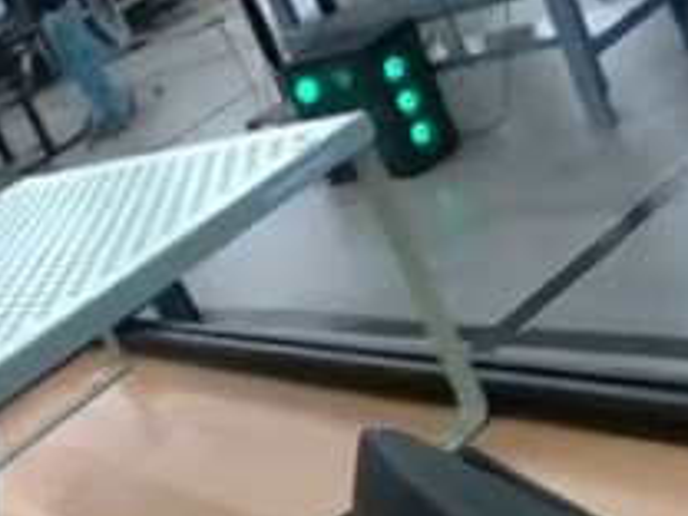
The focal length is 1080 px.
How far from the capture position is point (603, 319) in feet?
7.998

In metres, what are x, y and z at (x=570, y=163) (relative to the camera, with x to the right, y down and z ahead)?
(0.603, -0.260, 3.241)

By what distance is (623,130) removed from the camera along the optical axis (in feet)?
10.877

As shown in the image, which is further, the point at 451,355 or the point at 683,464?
the point at 451,355

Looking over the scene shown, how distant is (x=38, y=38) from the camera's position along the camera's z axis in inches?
175.18

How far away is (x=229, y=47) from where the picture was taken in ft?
15.309

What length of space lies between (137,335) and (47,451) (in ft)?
0.419

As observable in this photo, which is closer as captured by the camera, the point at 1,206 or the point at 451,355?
the point at 451,355

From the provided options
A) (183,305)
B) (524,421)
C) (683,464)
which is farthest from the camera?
(183,305)

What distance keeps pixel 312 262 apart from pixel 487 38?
114.9 centimetres

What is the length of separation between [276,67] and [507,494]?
161.60 inches

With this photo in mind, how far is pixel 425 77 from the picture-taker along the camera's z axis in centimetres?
366.7

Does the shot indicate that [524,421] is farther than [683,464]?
Yes

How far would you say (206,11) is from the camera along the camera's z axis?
186.43 inches

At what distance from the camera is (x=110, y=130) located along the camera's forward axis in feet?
14.862

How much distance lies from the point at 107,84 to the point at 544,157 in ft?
6.501

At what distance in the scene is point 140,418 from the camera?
65.6 centimetres

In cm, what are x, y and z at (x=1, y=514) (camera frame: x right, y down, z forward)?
(-19.9, 15.1, 60.3)

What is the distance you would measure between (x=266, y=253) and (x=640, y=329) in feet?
4.899

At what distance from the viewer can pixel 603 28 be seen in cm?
397.7

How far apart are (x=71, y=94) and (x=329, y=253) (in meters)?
1.790

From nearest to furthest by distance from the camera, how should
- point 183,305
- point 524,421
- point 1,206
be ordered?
point 524,421 → point 1,206 → point 183,305

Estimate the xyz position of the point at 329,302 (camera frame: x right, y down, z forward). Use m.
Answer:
(-0.053, 0.122, 2.994)
